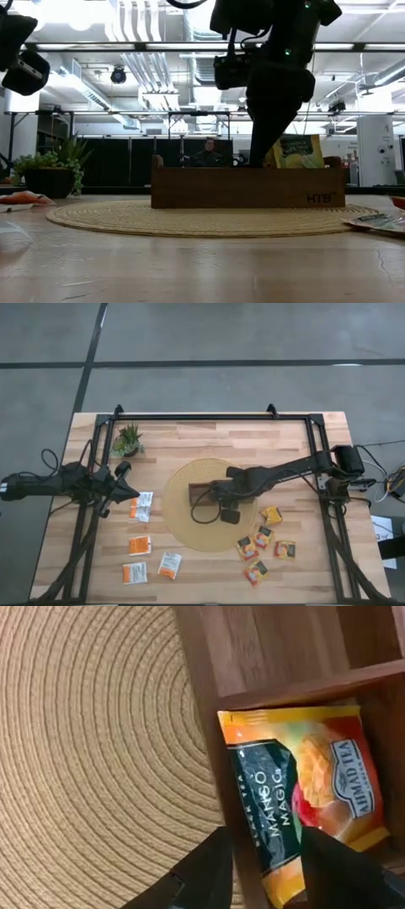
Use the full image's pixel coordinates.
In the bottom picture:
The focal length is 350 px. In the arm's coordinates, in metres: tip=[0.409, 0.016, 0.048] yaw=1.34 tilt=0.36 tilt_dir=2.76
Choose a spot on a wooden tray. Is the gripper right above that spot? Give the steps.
Wooden tray: pixel (274, 643)
Spot straight below the gripper: (271, 842)
Offset right in the picture: about 0.006 m
Offset up in the picture: about 0.080 m
Picture right, in the arm's axes = (cos(yaw), sin(yaw)) = (cos(1.34), sin(1.34)) = (0.229, 0.973)
Picture up, in the arm's axes = (-sin(yaw), cos(yaw)) = (-0.973, 0.229)
Move = offset right * picture right + offset up * picture up = 0.006 * (0.229, 0.973) + 0.080 * (-0.973, 0.229) = (-0.076, 0.024) m
Goal = tip + move = (0.409, 0.016) + (-0.076, 0.024) = (0.333, 0.040) m
Distance to move = sqrt((-0.076)^2 + 0.024^2) = 0.080 m
Lined up (within 0.02 m)? 0.080 >= 0.02, so no
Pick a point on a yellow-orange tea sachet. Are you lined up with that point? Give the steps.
Yellow-orange tea sachet: pixel (312, 799)
Spot straight below the gripper: (271, 842)
Offset right in the picture: about 0.016 m
Offset up in the picture: about 0.014 m
Picture right, in the arm's axes = (cos(yaw), sin(yaw)) = (cos(1.34), sin(1.34)) = (0.229, 0.973)
Picture up, in the arm's axes = (-sin(yaw), cos(yaw)) = (-0.973, 0.229)
Move = offset right * picture right + offset up * picture up = 0.016 * (0.229, 0.973) + 0.014 * (-0.973, 0.229) = (-0.010, 0.019) m
Goal = tip + move = (0.409, 0.016) + (-0.010, 0.019) = (0.399, 0.035) m
Distance to move = sqrt((-0.010)^2 + 0.019^2) = 0.021 m
Lined up (within 0.02 m)? 0.021 >= 0.02, so no
